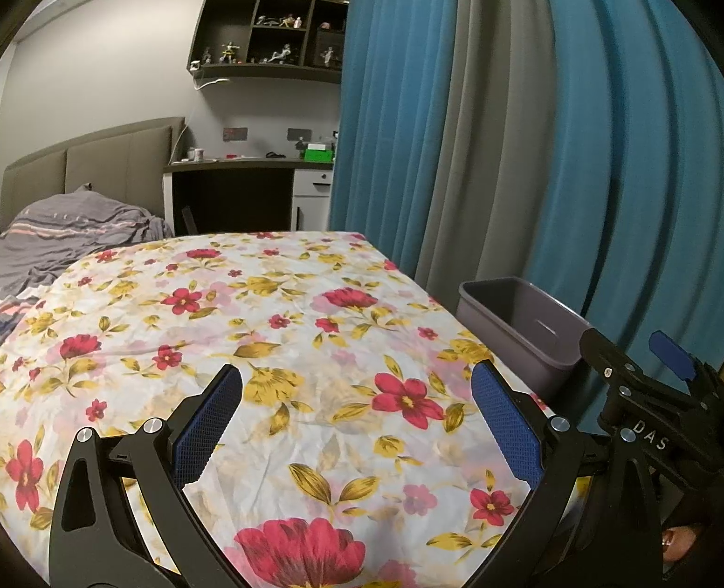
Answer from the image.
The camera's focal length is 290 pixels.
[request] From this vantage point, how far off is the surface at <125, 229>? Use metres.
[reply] 1.008
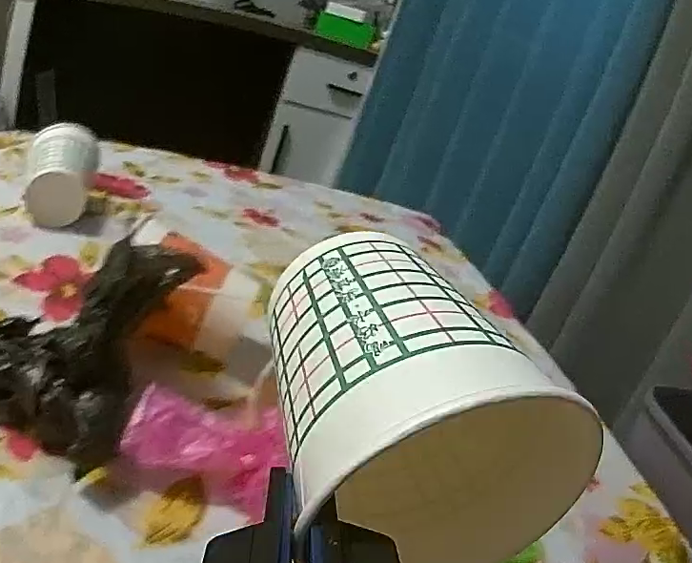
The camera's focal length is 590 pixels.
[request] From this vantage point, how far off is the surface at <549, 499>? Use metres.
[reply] 0.128
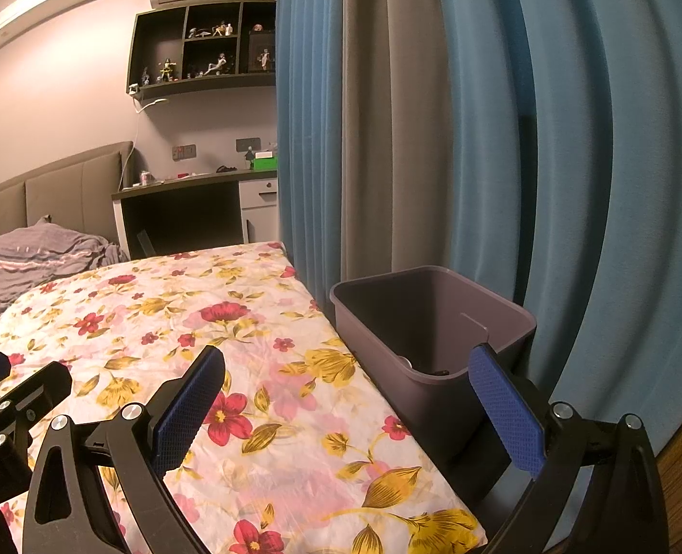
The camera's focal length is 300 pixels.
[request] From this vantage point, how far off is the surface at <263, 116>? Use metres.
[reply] 1.852
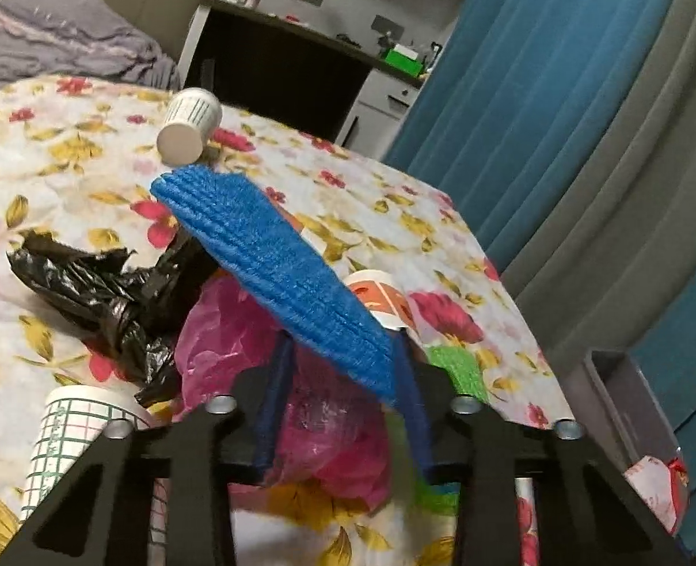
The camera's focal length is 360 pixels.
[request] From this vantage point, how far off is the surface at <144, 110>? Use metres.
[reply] 0.381
